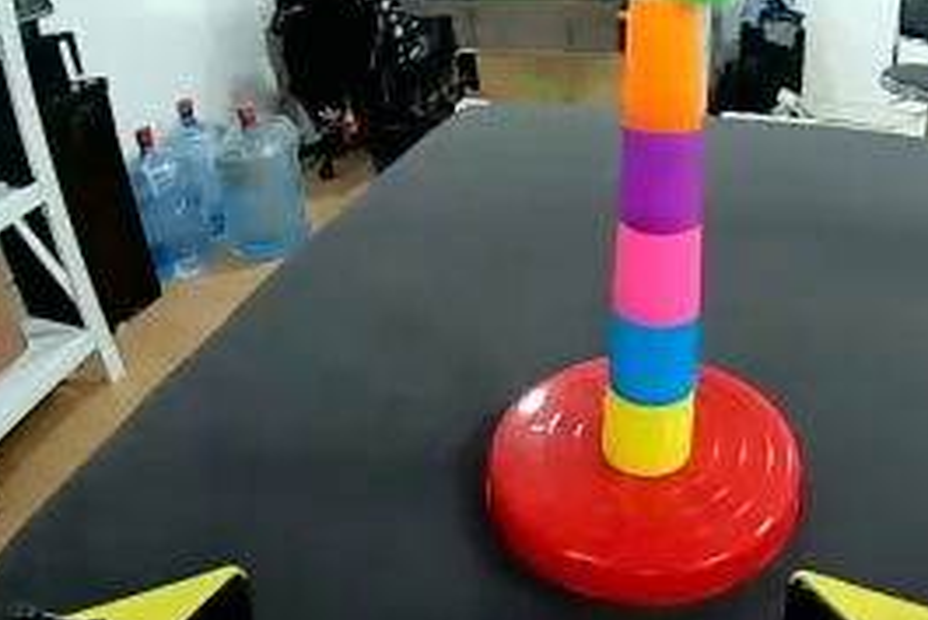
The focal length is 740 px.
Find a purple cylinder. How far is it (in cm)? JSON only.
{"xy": [663, 166], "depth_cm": 29.1}
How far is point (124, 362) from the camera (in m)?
1.77
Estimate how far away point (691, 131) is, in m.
0.29
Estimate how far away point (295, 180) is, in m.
2.15
